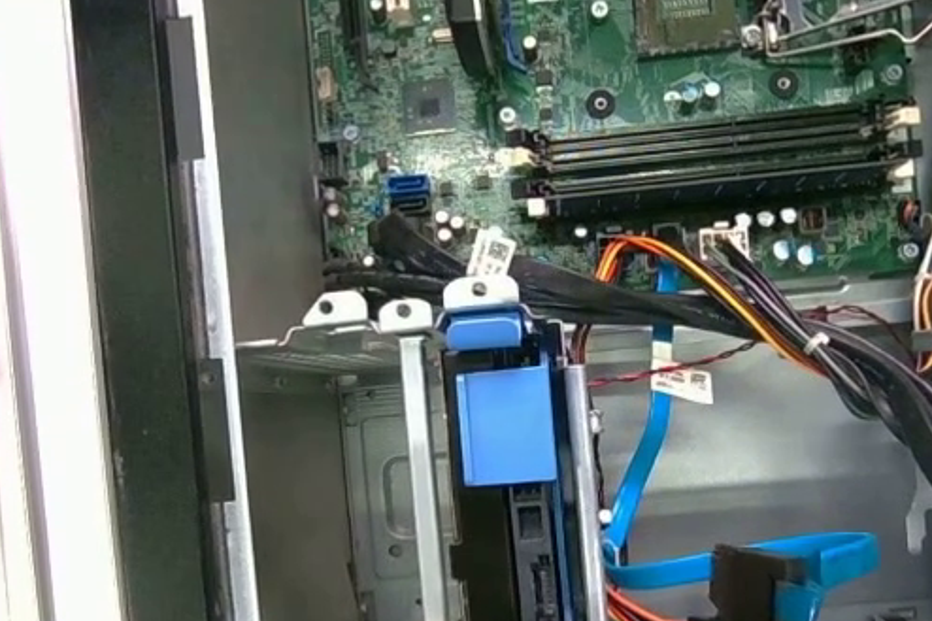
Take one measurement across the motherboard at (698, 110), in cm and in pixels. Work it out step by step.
Actual size ≈ 24.0 cm
Opposite edges: (316, 110), (914, 110)
Size in pixels = 914 − 316 = 598 px
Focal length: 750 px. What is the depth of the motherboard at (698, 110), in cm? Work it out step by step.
Depth = focal length × actual size ÷ size in pixels = 750 × 24.0 ÷ 598 = 30.1 cm
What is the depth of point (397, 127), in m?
0.315
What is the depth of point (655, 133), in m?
0.303
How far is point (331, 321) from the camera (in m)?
0.174
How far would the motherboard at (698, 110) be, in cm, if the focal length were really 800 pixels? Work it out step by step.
Depth = focal length × actual size ÷ size in pixels = 800 × 24.0 ÷ 598 = 32.1 cm
